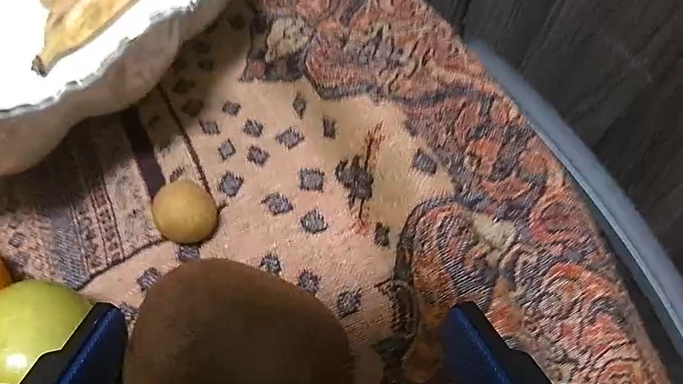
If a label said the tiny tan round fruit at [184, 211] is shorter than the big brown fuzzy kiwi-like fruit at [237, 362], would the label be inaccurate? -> no
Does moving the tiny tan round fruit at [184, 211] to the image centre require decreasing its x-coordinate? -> no
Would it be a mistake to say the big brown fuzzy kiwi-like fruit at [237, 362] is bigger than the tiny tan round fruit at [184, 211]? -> no
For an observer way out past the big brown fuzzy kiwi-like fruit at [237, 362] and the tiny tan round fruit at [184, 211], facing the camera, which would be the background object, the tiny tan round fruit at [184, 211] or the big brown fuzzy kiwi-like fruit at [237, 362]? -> the big brown fuzzy kiwi-like fruit
